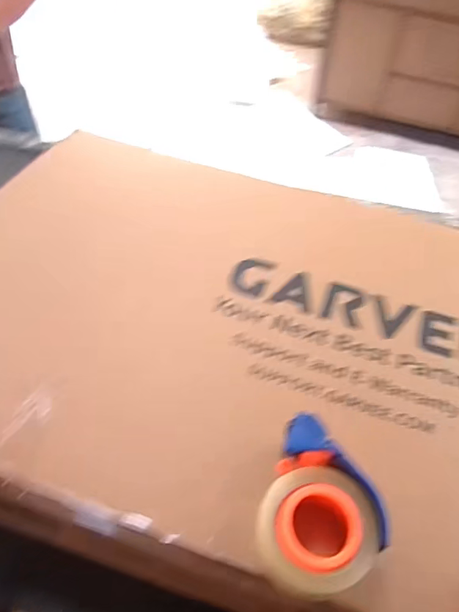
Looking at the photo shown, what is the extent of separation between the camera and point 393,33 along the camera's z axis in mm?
2337

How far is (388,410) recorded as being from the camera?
551 millimetres

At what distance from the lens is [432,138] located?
254.6cm

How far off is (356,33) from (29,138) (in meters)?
1.86

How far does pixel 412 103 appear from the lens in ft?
8.05

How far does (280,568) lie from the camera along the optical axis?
0.41 m

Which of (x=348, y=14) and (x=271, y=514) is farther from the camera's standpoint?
(x=348, y=14)

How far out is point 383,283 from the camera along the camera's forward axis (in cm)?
108.9

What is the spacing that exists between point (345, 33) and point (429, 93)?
513mm

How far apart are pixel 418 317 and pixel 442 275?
1.361 feet

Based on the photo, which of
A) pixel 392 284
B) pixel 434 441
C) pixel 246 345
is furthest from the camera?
pixel 392 284

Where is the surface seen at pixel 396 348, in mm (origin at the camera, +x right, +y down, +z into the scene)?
(218, 56, 614)

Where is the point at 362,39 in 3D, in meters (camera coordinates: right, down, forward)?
(0.660, -1.307, 2.412)

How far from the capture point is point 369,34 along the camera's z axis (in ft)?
7.84

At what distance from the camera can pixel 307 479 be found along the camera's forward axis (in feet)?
1.44

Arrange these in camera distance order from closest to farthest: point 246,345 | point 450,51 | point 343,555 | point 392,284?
1. point 343,555
2. point 246,345
3. point 392,284
4. point 450,51

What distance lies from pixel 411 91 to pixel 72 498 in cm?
255.7

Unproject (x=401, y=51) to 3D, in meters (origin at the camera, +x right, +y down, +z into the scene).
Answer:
(0.835, -1.230, 2.359)

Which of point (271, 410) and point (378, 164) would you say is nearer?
point (271, 410)

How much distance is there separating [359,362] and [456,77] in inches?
88.18

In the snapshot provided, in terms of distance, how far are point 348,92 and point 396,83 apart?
24.9cm

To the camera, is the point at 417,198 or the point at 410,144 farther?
the point at 410,144

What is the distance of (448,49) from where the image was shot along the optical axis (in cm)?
224.4
